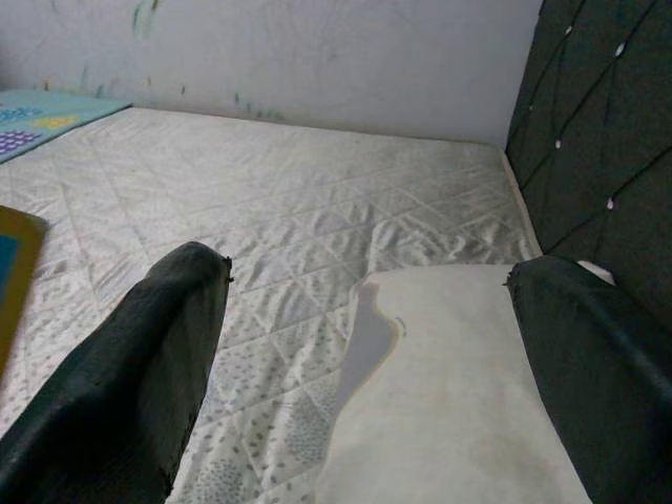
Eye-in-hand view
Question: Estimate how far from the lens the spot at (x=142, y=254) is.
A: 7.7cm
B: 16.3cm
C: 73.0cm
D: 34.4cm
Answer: C

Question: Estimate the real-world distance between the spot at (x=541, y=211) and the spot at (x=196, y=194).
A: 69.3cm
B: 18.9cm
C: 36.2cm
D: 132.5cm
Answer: A

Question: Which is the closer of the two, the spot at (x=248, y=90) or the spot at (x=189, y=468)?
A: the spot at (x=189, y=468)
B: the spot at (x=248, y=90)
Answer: A

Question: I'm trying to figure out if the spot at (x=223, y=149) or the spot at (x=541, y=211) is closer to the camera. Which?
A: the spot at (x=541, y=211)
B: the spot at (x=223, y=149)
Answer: A

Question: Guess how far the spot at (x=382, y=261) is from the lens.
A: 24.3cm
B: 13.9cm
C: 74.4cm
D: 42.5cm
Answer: C

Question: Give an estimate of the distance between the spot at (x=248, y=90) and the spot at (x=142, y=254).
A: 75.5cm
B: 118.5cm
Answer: A

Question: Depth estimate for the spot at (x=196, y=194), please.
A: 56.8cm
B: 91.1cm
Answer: B

